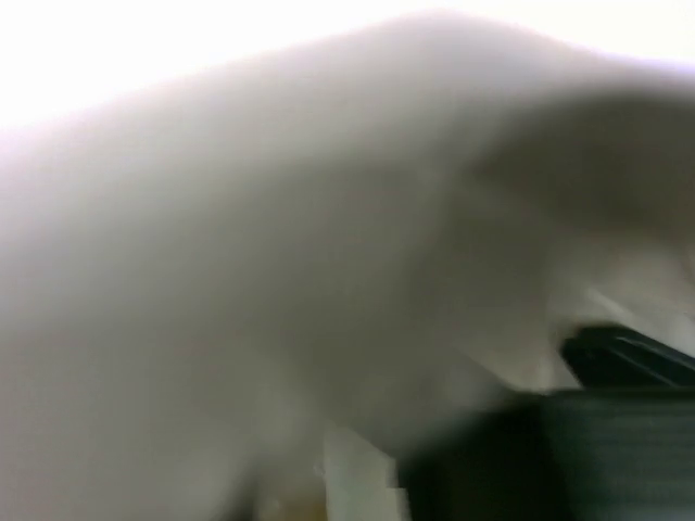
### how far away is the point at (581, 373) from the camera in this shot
3 inches

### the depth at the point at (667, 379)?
3 inches

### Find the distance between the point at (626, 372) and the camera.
3 inches

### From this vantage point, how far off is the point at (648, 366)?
3 inches

